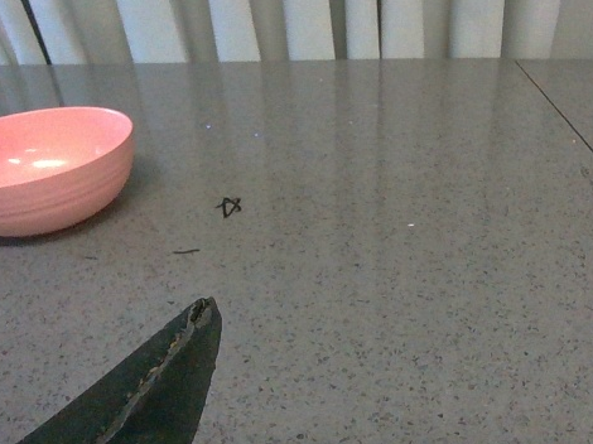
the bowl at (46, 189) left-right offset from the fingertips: 0.202 meters left
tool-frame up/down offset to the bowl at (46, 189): 0.078 meters down
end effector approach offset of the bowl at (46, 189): 0.185 meters
